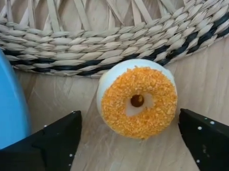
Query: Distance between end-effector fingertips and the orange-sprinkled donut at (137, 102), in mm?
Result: approx 18 mm
